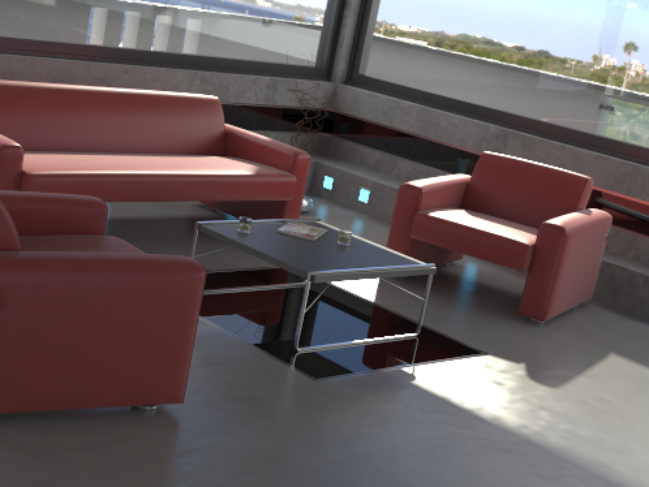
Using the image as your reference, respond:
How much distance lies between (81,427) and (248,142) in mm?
4261

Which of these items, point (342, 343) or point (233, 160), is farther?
point (233, 160)

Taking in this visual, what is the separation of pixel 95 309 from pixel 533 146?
5.47 metres

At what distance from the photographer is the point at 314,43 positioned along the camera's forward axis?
10.5 meters

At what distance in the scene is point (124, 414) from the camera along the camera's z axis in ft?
15.8

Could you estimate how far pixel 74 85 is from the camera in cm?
782

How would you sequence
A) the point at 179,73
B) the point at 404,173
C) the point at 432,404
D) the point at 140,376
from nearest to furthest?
the point at 140,376, the point at 432,404, the point at 179,73, the point at 404,173

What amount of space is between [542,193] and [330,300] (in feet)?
6.32

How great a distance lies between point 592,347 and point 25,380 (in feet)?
13.1

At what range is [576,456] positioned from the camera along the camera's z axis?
5.45 m

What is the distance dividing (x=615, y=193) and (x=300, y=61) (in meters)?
3.15

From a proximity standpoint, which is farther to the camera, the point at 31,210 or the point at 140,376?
the point at 31,210

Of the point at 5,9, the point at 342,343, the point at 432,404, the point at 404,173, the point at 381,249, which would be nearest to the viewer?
the point at 432,404

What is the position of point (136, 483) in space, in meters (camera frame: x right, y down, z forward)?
(-0.69, 0.89, 4.23)

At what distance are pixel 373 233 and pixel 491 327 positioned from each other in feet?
7.13

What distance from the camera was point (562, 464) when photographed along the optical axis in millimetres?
5321

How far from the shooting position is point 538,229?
7.46 metres

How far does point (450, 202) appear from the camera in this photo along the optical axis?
8.27 metres

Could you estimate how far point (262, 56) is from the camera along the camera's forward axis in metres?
10.1

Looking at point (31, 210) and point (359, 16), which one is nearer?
point (31, 210)

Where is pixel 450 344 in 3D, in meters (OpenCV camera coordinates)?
(0.71, 0.58, 6.77)

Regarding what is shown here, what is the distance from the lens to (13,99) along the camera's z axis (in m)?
7.38

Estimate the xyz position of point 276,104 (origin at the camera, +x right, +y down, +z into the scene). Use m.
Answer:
(-0.42, -1.23, 10.23)
